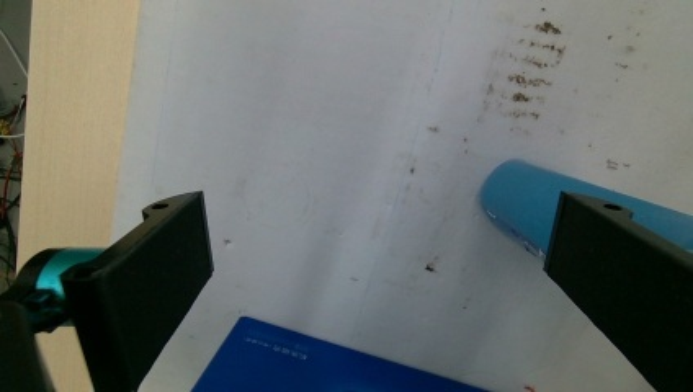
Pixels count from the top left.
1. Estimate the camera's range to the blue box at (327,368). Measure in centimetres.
25.6 centimetres
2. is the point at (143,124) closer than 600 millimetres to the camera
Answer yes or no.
yes
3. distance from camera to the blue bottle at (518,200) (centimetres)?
19.8 centimetres
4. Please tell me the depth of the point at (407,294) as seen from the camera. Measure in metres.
0.275 metres
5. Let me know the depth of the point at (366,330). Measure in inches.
11.2 inches
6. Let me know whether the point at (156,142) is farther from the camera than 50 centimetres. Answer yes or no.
no
